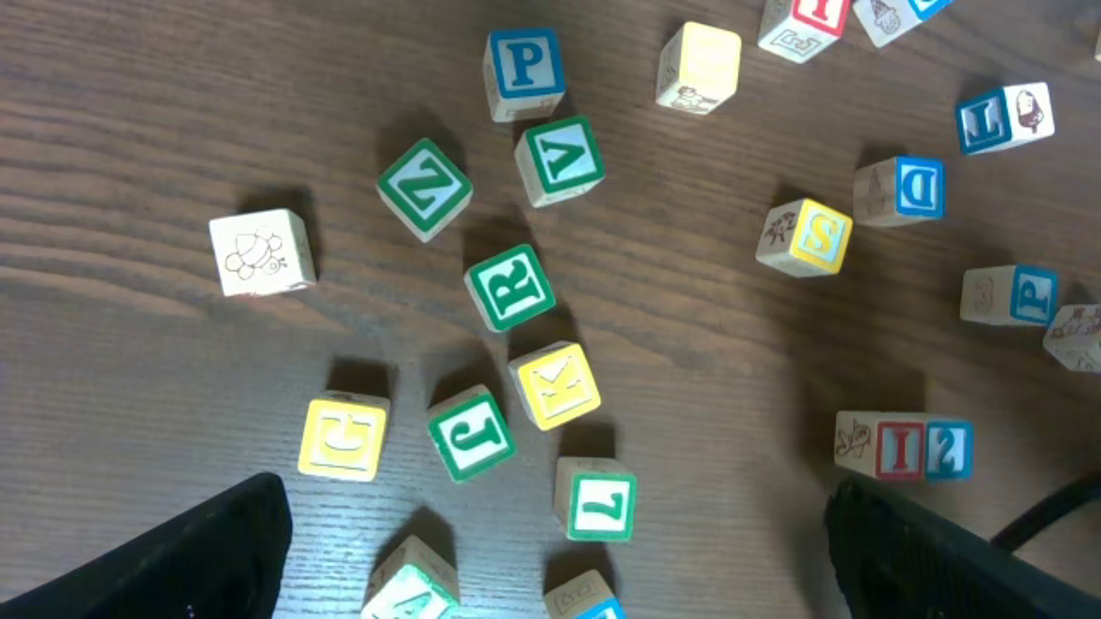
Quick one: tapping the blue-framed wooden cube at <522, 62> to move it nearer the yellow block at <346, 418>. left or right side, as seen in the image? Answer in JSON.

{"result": "right"}

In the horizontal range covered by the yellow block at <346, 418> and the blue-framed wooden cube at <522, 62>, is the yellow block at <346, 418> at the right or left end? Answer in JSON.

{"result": "left"}

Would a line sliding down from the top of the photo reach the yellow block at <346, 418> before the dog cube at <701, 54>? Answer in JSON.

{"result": "no"}

